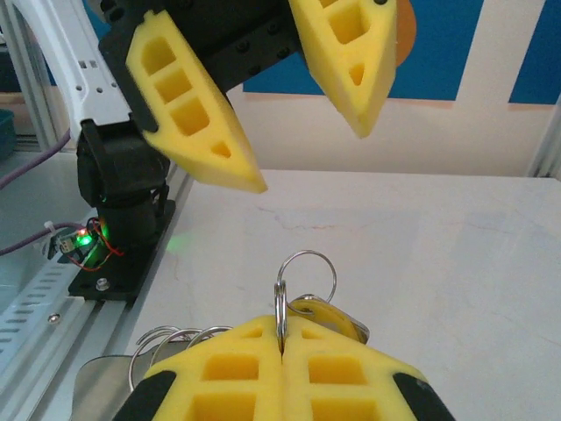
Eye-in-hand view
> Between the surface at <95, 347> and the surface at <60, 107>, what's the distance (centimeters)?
Around 53.3 centimeters
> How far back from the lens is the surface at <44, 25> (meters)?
Around 0.334 meters
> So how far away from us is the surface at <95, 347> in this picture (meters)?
Around 0.299 meters
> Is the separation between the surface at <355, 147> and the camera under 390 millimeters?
No
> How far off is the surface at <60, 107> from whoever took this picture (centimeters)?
Around 64.7 centimeters
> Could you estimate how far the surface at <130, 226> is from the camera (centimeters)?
Around 38.7 centimeters
